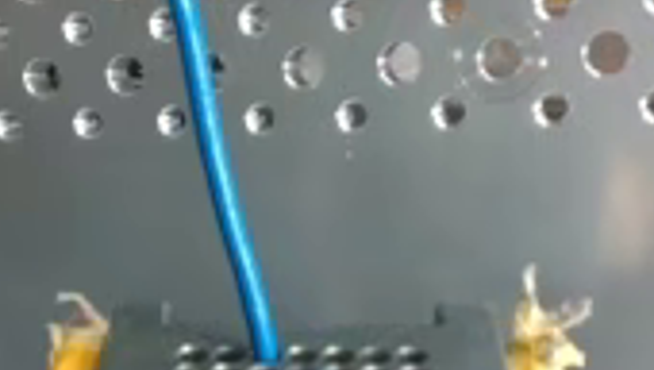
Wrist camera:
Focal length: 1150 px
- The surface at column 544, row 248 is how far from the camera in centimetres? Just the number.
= 23.4
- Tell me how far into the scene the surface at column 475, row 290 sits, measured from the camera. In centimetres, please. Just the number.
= 23.9
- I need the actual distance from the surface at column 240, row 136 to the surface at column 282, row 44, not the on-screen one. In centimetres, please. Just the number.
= 2.1
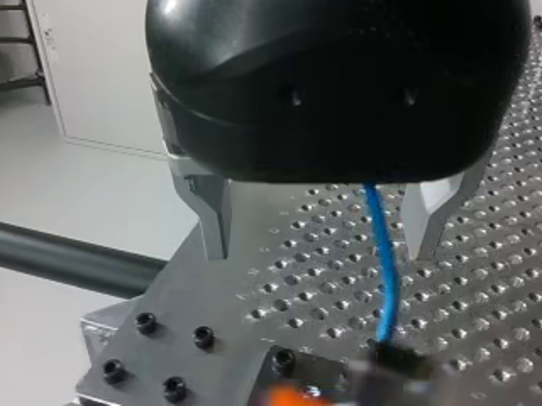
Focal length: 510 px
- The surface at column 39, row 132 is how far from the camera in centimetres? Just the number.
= 183.1
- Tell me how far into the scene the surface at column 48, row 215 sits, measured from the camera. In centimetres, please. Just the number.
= 145.4
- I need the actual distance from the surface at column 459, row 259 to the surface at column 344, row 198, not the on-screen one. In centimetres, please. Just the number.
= 8.7
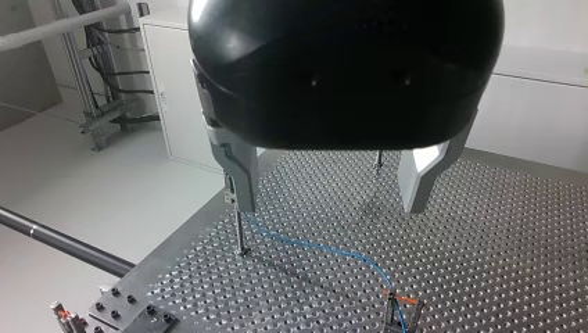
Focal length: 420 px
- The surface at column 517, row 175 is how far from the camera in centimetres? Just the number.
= 88.2
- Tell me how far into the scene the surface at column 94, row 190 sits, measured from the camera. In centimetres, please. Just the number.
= 201.1
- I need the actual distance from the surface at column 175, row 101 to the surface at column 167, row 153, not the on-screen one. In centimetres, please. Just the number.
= 39.6
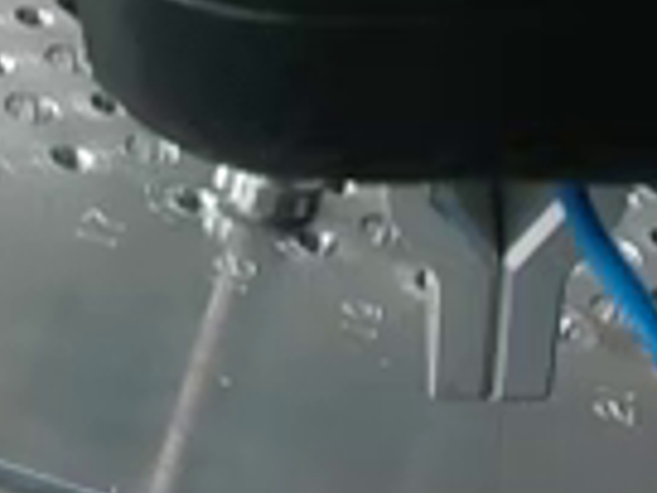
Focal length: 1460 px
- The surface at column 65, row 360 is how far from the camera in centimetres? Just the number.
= 18.9
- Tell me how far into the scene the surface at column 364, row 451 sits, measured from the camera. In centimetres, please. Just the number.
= 19.1
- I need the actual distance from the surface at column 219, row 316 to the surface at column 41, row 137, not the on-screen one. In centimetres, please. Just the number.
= 4.7
